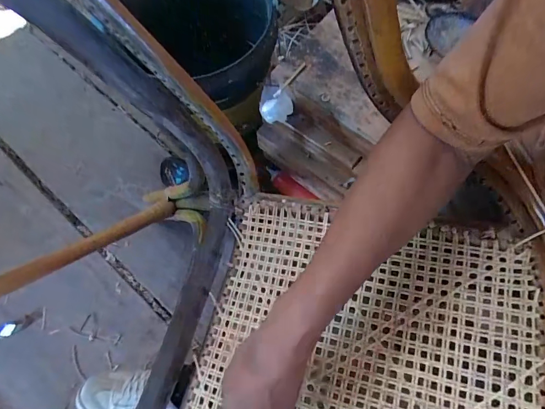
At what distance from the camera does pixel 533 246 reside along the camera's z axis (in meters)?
0.35

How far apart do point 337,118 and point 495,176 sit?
0.829 ft

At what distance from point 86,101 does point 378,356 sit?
0.86 metres

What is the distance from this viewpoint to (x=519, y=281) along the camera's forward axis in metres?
0.35

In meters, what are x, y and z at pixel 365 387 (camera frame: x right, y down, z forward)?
(0.095, 0.186, 0.360)

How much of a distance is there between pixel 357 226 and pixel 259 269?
0.20 metres

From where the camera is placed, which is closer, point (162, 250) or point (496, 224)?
point (496, 224)

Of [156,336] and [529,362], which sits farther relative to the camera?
[156,336]

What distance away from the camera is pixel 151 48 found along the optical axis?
37.7 centimetres

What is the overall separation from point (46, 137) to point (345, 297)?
861 millimetres

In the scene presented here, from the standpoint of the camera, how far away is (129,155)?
2.773 ft

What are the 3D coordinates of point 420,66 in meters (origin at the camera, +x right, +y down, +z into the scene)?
(0.241, -0.223, 0.569)

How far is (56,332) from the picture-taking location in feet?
2.42

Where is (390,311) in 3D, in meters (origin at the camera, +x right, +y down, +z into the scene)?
(0.128, 0.115, 0.379)

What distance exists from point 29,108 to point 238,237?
30.82 inches

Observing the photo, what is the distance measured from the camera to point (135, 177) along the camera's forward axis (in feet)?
2.80

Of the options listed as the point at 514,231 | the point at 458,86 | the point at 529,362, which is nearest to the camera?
the point at 458,86

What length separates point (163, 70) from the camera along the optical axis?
0.39 metres

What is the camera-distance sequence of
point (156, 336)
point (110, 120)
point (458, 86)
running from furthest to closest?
point (110, 120) > point (156, 336) > point (458, 86)

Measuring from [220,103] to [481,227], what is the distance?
1.620 ft

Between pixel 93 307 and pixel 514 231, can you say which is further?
pixel 93 307

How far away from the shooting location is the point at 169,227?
0.81 meters

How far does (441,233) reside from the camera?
38.3 cm
